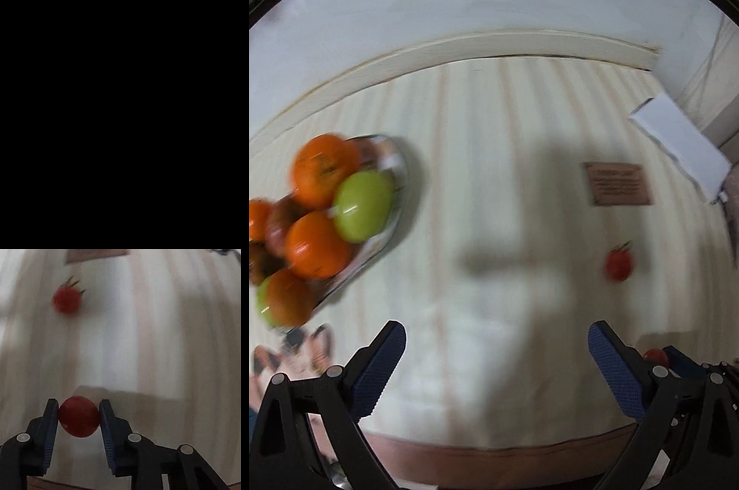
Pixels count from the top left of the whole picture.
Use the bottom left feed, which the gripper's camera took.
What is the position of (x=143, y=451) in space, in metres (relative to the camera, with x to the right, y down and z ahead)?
(0.011, 0.033, 0.067)

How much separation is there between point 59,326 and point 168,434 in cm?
13.7

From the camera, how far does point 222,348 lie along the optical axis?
0.450 feet

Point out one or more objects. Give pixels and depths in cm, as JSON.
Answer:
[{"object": "striped counter", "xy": [164, 342], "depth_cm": 14.4}, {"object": "red tomato", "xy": [79, 416], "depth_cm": 10.2}]

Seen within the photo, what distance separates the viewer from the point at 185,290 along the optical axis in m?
0.148

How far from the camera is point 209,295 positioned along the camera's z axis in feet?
0.477

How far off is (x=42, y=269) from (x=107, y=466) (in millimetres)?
221

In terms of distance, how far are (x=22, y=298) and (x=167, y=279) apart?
0.161 metres

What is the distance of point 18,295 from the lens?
17.0 cm

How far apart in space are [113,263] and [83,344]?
9.4cm

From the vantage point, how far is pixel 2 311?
6.65 inches

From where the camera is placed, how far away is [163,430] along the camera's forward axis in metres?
0.134

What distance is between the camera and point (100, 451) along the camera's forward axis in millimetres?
135

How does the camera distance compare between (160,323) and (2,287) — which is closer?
(160,323)

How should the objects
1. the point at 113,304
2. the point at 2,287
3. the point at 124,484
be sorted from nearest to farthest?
the point at 124,484 → the point at 113,304 → the point at 2,287

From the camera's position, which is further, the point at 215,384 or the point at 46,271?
the point at 46,271

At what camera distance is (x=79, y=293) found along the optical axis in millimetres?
147

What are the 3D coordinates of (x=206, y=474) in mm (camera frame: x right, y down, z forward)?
(37, 41, 55)
